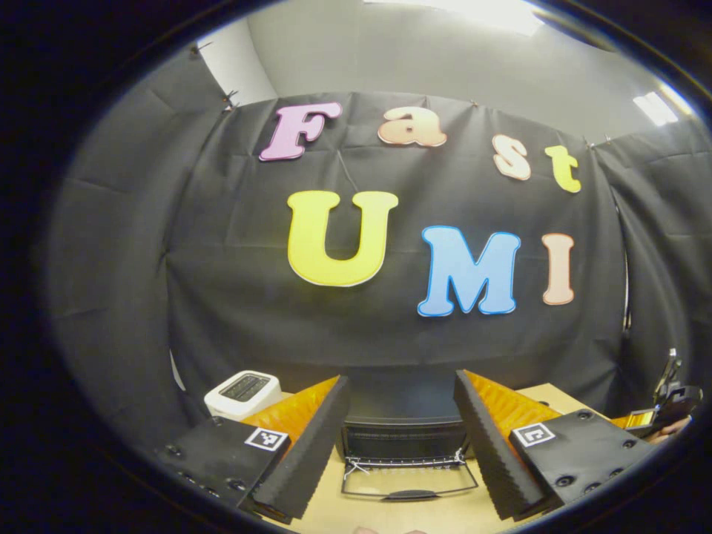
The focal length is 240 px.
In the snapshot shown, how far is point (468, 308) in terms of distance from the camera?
687 mm

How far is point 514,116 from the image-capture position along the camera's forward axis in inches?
27.07

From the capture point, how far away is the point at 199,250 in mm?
751

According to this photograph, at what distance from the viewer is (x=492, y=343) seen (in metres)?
0.669

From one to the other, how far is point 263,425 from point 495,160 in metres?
0.995

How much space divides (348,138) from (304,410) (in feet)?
2.943

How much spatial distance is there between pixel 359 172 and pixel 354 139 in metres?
0.169

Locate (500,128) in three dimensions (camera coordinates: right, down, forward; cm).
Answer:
(56.9, -67.9, 69.7)

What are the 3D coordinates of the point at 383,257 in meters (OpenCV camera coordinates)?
(0.081, -0.032, 0.708)

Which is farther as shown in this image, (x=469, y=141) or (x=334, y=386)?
(x=469, y=141)

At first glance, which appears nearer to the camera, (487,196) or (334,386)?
(334,386)

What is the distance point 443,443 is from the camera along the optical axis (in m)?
0.367

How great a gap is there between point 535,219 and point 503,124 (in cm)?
51.1

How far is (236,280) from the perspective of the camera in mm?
739

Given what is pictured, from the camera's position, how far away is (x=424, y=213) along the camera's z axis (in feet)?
2.351

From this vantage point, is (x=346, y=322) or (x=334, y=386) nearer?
(x=334, y=386)

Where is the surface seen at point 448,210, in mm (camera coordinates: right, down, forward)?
(295, -214, 711)

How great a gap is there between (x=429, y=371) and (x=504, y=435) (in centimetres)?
72.1

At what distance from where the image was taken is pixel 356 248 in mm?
730

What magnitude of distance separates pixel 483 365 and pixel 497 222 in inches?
22.51

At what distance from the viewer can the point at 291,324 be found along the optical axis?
0.723 metres
